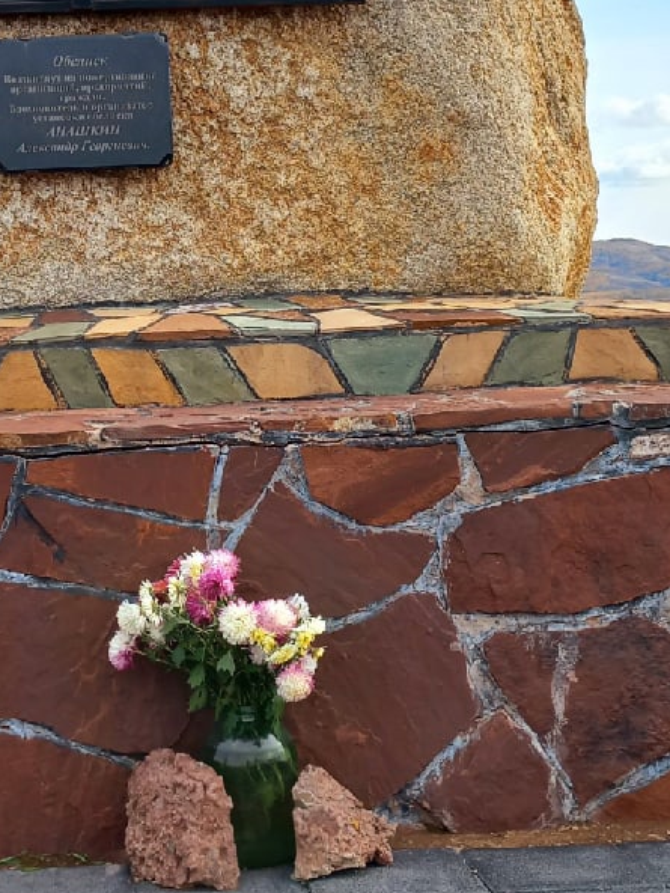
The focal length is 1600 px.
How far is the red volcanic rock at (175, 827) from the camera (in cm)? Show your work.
Edges: (179, 752), (179, 889)
Physical span: about 27.9 cm
Span in the image = 889 - 752 = 137 px
Depth = focal length * physical span / span in the image = 1600 * 27.9 / 137 = 325.8 cm
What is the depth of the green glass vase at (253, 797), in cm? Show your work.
Edges: (244, 710), (286, 865)
Physical span: about 33.2 cm
Span in the image = sqrt((286 - 244)^2 + (865 - 710)^2) = 161 px
Depth = focal length * physical span / span in the image = 1600 * 33.2 / 161 = 329.9 cm
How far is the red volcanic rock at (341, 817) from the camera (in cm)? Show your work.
Edges: (314, 765), (314, 878)
Physical span: about 23.2 cm
Span in the image = 878 - 765 = 113 px
Depth = focal length * physical span / span in the image = 1600 * 23.2 / 113 = 328.5 cm
